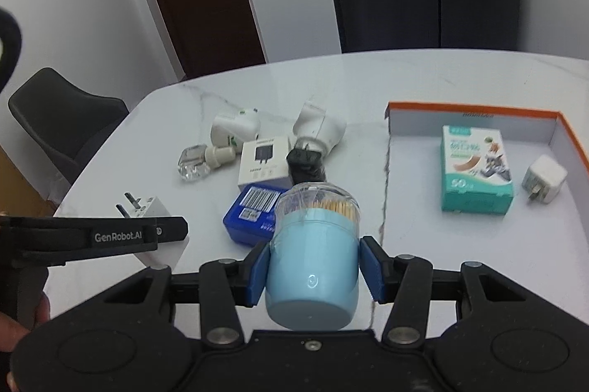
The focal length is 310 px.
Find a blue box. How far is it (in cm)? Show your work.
Location: (249, 218)
Edge pixels: (243, 243), (261, 184)
Apparent size = √((261 - 243)² + (243 - 184)²) = 62 px
True size ≈ 6.2 cm
Depth = focal length · true size / apparent size = 310 · 6.2 / 62 = 31.0 cm
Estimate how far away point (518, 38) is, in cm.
119.1
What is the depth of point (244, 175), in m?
0.343
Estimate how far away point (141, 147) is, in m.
0.491
